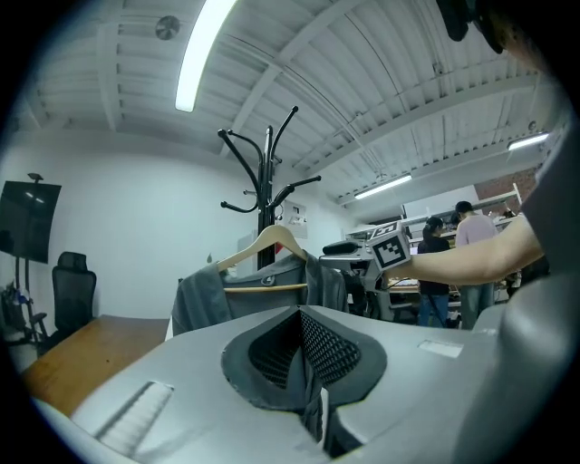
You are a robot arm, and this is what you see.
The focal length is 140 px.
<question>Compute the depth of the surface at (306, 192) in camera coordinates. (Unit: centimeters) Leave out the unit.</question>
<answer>240.3</answer>
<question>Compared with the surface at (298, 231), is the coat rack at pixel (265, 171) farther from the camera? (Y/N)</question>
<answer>N.</answer>
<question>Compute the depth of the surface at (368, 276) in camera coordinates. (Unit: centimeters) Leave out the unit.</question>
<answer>25.1</answer>
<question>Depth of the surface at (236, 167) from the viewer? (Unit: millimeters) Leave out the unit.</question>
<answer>1815</answer>
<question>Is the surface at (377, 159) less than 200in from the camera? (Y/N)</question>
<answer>Y.</answer>
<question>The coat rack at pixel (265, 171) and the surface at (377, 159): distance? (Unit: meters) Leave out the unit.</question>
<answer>2.478</answer>
